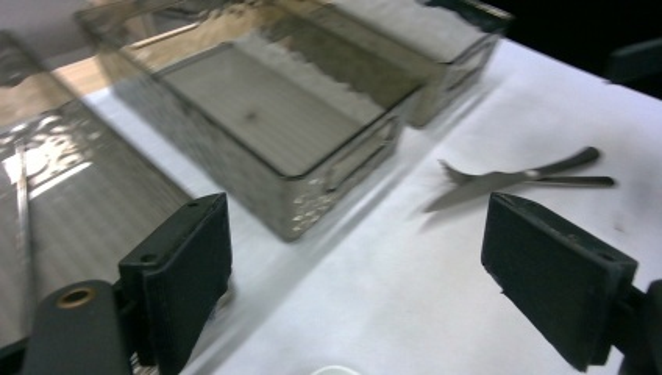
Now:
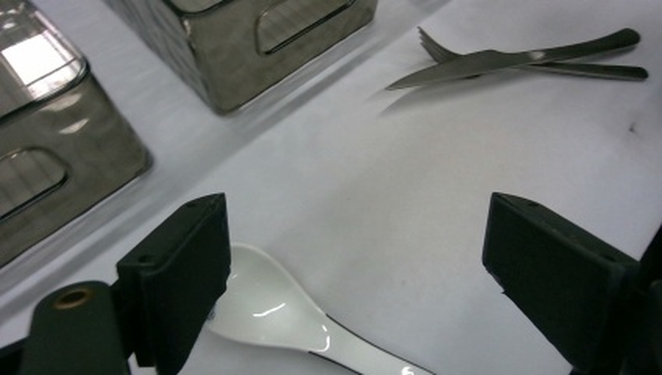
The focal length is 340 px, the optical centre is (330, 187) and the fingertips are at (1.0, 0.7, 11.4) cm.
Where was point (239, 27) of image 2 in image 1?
[319, 179]
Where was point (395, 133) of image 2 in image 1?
[435, 247]
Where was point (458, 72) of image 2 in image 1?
[477, 193]
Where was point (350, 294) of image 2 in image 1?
out of view
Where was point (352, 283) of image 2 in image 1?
out of view
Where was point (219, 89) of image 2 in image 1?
[294, 224]
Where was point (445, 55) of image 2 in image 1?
[464, 178]
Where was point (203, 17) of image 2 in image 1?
[301, 179]
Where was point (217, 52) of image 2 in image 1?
[301, 199]
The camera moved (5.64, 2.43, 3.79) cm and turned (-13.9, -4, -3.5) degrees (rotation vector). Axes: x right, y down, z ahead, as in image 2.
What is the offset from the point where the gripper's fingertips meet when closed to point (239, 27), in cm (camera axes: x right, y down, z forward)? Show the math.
In image 1: (319, 179)
Lens distortion: small
With the camera's turn undone = (319, 179) rotated by (13.9, 4, 3.5) degrees = (346, 94)
Shift in x = 346 − 239 = 107 px
Pixels from centre = 346 − 330 = 16 px
Depth = (focal length × move right − pixels from centre × move ahead) / shift = (340 × 5.64 − 16 × 3.79) / 107 = (1917.6 − 60.64) / 107 = 1856.96 / 107 = 17.4 cm
Right of the camera = (x − centre x) × depth / focal length = (239 − 330) × 17.4 / 340 = -4.7 cm
Down from the camera = (y − centre y) × depth / focal length = (27 − 187) × 17.4 / 340 = -8.2 cm
From the fingertips = (right, down, depth) − fingertips = (-4.7, -8.2, 17.4) − (1.0, 0.7, 11.4) = (-5.7, -8.9, 6.0) cm
Between the fingers? no
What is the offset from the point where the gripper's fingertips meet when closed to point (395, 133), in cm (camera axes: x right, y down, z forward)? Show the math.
In image 1: (435, 247)
Lens distortion: small
With the camera's turn undone = (435, 247) rotated by (13.9, 4, 3.5) degrees = (458, 171)
Shift in x = 458 − 395 = 63 px
Pixels from centre = 458 − 330 = 128 px
Depth = (focal length × move right − pixels from centre × move ahead) / shift = (340 × 5.64 − 128 × 3.79) / 63 = (1917.6 − 485.12) / 63 = 1432.48 / 63 = 22.7 cm
Right of the camera = (x − centre x) × depth / focal length = (395 − 330) × 22.7 / 340 = 4.3 cm
Down from the camera = (y − centre y) × depth / focal length = (133 − 187) × 22.7 / 340 = -3.6 cm
From the fingertips = (right, down, depth) − fingertips = (4.3, -3.6, 22.7) − (1.0, 0.7, 11.4) = (3.3, -4.3, 11.3) cm
Between the fingers? no
